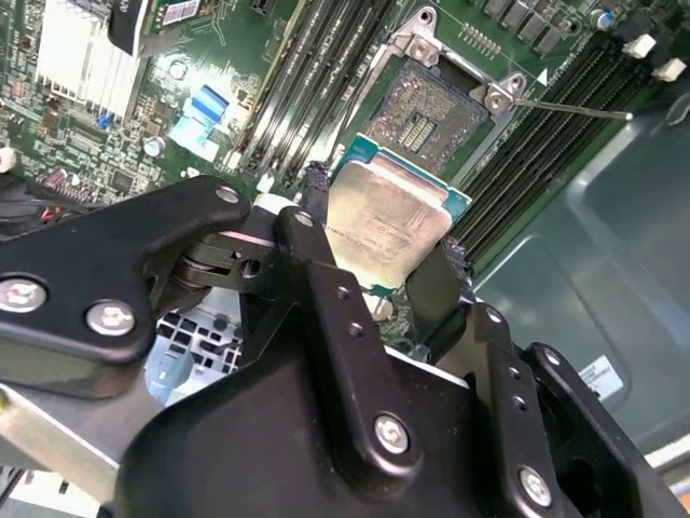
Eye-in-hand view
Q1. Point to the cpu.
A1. <387, 226>

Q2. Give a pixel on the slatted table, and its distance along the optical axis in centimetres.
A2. Not in this picture

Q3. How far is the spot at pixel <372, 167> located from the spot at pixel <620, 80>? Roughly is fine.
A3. 16 centimetres

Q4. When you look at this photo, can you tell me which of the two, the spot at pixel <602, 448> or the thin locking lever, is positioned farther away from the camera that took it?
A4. The thin locking lever

